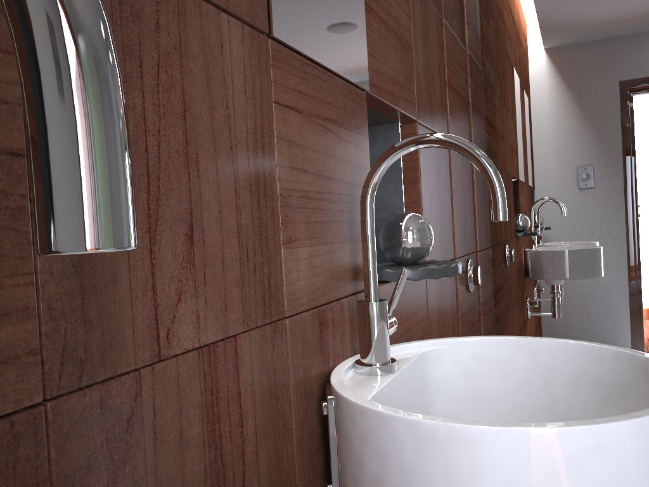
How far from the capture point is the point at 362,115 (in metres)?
0.90

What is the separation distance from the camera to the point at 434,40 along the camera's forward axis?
1389 mm

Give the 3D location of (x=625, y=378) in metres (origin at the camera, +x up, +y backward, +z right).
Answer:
(-0.18, -0.75, 0.40)

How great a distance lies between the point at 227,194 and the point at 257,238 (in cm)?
7

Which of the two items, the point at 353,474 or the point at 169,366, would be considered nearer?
the point at 169,366

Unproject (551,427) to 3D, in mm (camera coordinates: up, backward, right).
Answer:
(-160, -490, 197)

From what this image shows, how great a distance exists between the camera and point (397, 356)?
0.84 m

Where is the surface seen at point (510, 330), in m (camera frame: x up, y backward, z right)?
(-0.31, -2.04, 0.68)

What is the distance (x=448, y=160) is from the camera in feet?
4.84

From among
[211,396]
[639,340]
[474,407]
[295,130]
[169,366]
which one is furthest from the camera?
[639,340]

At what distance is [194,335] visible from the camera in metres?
0.49

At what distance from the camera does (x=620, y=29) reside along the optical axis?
1.85 metres

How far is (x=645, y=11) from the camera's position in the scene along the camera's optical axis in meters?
1.82

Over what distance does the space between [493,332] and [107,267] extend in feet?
5.84

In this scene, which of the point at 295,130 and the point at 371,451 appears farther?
the point at 295,130

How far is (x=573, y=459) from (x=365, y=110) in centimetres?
60

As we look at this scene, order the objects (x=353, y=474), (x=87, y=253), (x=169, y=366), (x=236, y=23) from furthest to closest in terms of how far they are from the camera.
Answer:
1. (x=353, y=474)
2. (x=236, y=23)
3. (x=169, y=366)
4. (x=87, y=253)

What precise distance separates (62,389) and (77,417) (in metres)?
0.02

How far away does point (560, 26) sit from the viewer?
1.93 m

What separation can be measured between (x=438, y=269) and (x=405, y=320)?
144mm

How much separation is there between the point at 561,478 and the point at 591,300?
1.60 metres

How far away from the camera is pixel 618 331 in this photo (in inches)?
74.7
